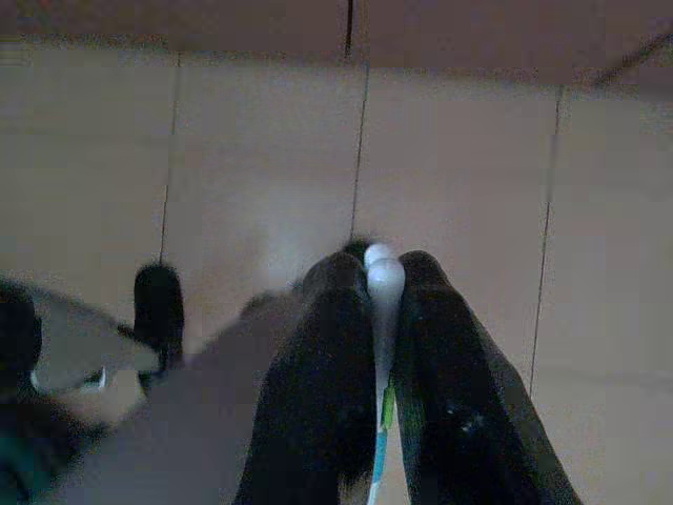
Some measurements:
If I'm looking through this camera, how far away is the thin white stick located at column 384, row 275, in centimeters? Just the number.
8.3
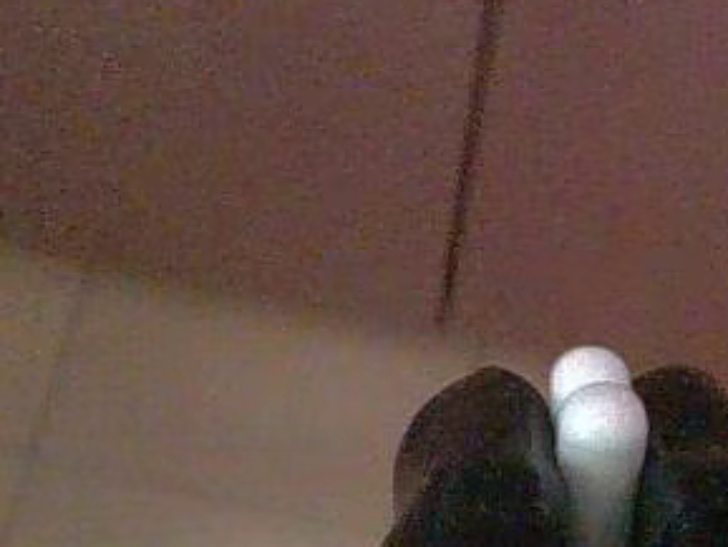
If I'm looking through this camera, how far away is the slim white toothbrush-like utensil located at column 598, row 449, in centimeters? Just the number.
8.2
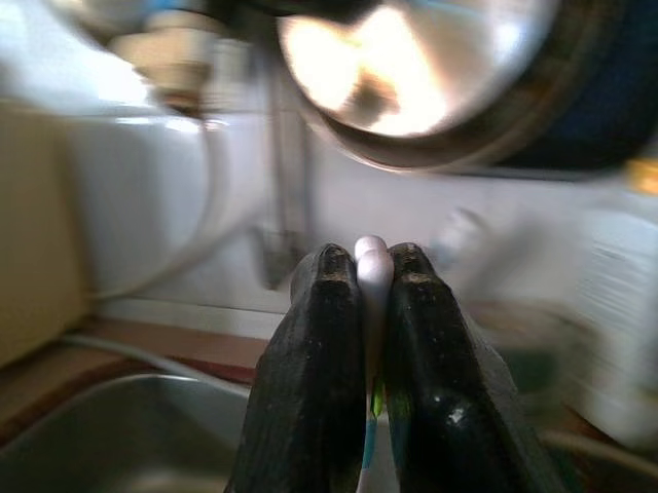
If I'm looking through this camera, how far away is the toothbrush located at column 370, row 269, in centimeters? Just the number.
8.1
